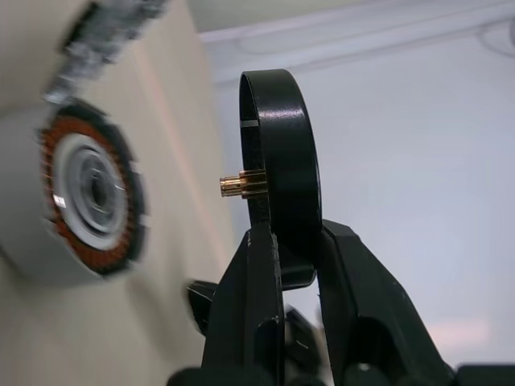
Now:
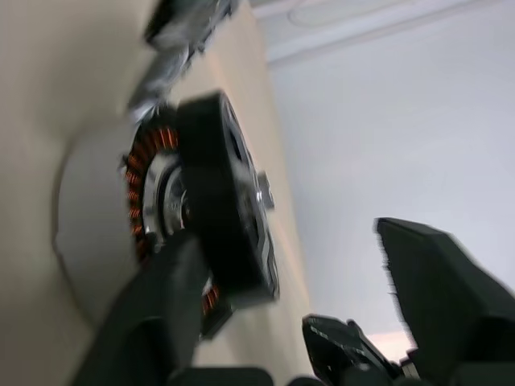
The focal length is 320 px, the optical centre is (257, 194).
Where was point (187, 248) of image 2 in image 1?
on the gripper
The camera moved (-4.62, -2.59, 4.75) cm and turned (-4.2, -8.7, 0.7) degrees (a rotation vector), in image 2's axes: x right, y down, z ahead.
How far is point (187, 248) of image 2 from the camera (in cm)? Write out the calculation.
Match in image 1: it moves with the camera, so can't triangulate
Estimated depth ≈ 8.8 cm
